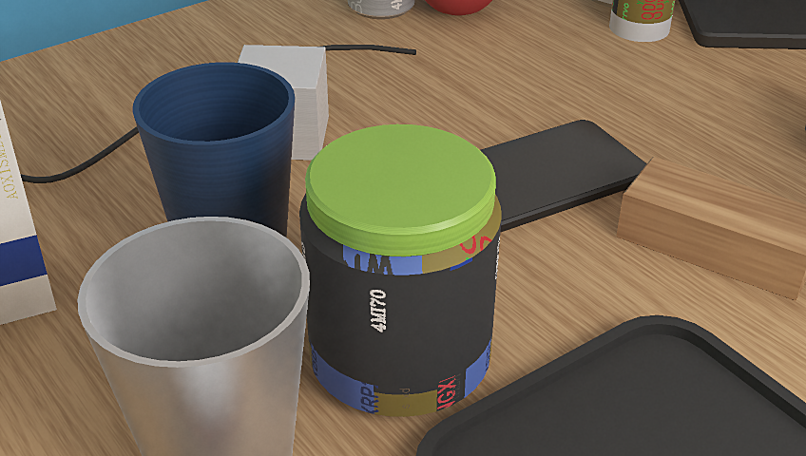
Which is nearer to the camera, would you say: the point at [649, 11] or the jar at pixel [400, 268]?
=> The jar at pixel [400, 268]
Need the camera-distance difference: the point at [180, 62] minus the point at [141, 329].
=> 12.3 inches
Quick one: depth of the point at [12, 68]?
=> 29.1 inches
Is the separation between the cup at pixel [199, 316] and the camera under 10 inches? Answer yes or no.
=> No
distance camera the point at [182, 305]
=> 17.6 inches
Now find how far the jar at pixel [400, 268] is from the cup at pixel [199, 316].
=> 3.8 inches
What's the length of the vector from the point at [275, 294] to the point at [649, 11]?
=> 17.4 inches
